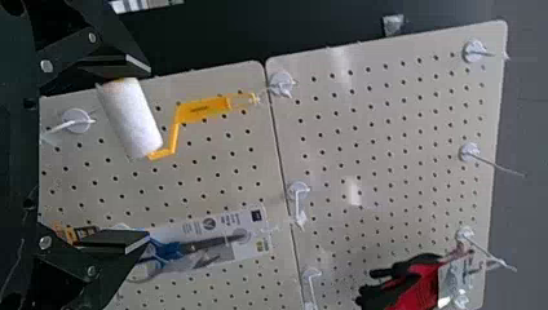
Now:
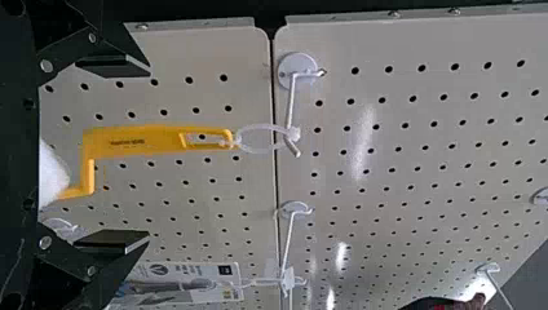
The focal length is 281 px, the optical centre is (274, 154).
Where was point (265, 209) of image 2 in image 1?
[276, 193]
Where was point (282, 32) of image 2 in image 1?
[269, 61]
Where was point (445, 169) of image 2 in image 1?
[391, 140]
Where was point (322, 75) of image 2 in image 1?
[295, 84]
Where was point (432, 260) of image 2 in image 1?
[416, 230]
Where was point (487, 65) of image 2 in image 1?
[386, 67]
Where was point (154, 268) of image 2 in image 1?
[206, 222]
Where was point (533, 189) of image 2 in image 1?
[455, 148]
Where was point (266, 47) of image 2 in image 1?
[262, 71]
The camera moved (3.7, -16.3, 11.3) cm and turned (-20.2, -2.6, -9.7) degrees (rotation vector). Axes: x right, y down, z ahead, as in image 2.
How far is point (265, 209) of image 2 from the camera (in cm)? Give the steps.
Match in image 1: (276, 193)
Lens distortion: small
Without the rotation = (276, 193) rotated by (20.2, 2.6, 9.7) degrees = (291, 94)
Disparity in y = 94 - 209 = -115 px
Pixels from centre = 94 - 154 = -60 px
Depth = (focal length * move down - pixels from centre * move ahead) / disparity = (281 * (-16.3) - (-60) * 11.3) / (-115) = (-4580.3 - (-678)) / (-115) = -3902.3 / (-115) = 33.9 cm
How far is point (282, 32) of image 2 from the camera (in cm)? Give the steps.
Match in image 1: (269, 61)
Lens distortion: small
Without the rotation = (269, 61) rotated by (20.2, 2.6, 9.7) degrees = (311, -68)
Disparity in y = -68 - 32 = -100 px
Pixels from centre = -68 - 154 = -222 px
Depth = (focal length * move down - pixels from centre * move ahead) / disparity = (281 * (-16.3) - (-222) * 11.3) / (-100) = (-4580.3 - (-2508.6)) / (-100) = -2071.7 / (-100) = 20.7 cm
